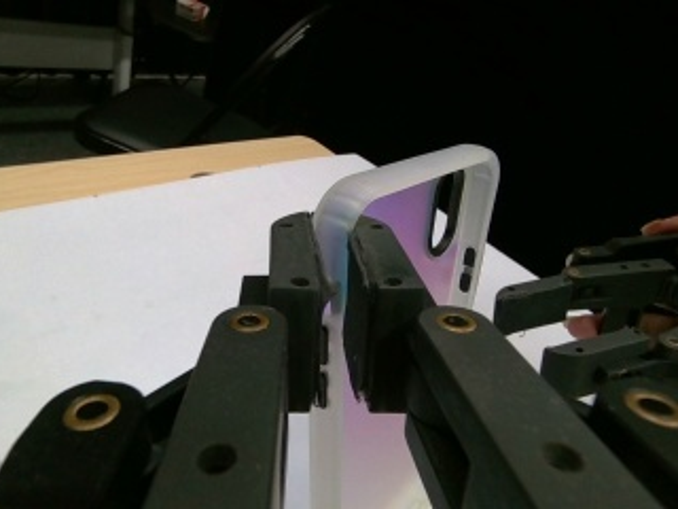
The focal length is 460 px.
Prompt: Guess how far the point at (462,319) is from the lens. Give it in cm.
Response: Approx. 7.8 cm

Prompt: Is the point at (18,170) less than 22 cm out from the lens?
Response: No

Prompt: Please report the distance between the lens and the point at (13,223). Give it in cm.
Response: Approx. 34.3 cm

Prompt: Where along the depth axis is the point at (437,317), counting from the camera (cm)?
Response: Approx. 7.8 cm

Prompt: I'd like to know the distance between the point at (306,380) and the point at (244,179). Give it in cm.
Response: Approx. 45.5 cm

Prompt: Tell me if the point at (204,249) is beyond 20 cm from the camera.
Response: Yes

